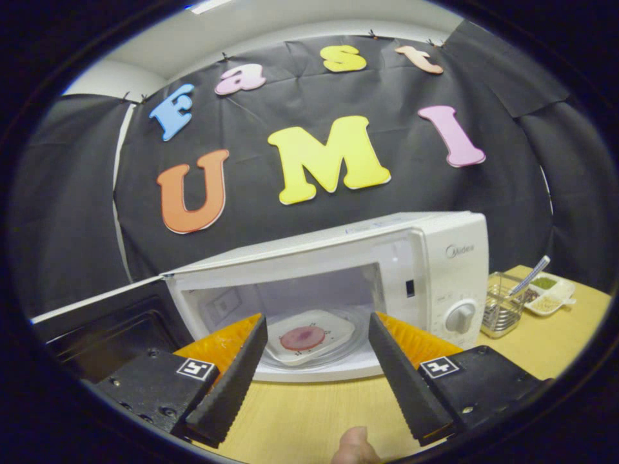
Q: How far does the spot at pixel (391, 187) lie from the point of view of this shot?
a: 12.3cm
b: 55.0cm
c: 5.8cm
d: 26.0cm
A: b
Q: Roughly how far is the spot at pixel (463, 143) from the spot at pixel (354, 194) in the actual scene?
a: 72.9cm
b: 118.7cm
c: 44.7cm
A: c
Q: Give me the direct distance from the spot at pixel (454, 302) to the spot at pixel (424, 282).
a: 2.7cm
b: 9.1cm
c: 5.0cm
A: c
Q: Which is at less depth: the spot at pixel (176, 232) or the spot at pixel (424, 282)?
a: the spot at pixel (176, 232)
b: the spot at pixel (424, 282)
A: b
